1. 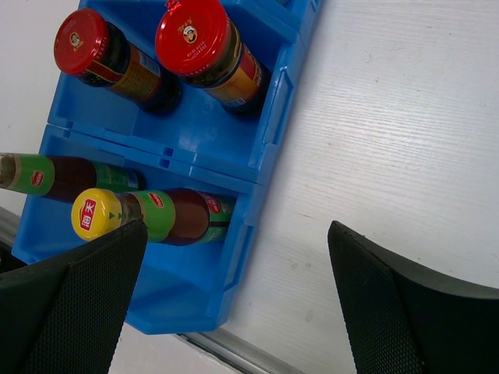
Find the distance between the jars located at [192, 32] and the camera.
The distance between the camera and the jars located at [192, 32] comes out to 24 cm.
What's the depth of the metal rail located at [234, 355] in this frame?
From the viewpoint of this photo, the metal rail located at [234, 355] is 34 cm away.
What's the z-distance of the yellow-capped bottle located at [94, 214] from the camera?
Looking through the camera, the yellow-capped bottle located at [94, 214] is about 19 cm away.
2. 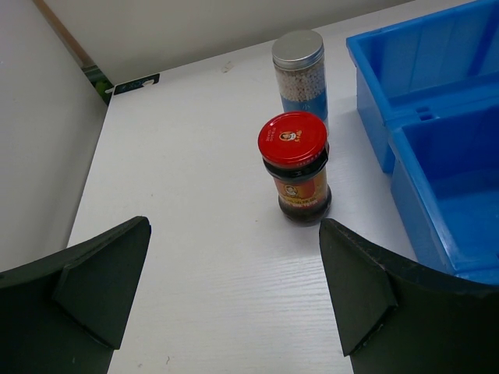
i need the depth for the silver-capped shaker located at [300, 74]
The camera is separated from the silver-capped shaker located at [300, 74] by 34 cm.
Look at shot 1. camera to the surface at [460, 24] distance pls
The z-distance from the camera to the surface at [460, 24] is 29 cm.
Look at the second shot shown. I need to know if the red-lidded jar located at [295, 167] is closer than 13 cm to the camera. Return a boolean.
False
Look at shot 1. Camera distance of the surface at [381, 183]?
From where the picture was taken, the surface at [381, 183] is about 30 cm away.
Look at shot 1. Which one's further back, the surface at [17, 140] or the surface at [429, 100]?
Comparing the surface at [429, 100] and the surface at [17, 140], the more distant object is the surface at [17, 140].
